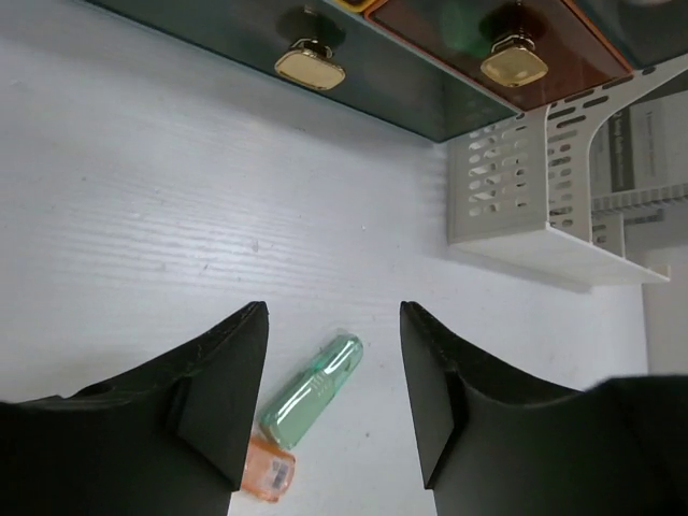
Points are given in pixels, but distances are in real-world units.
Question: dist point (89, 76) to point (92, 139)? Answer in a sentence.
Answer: It's about 0.031 meters.

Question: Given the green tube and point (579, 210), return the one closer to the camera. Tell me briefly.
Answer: Looks like the green tube.

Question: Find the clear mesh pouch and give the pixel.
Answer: I can't find the clear mesh pouch in this picture.

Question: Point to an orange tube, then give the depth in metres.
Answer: (263, 470), 0.227 meters

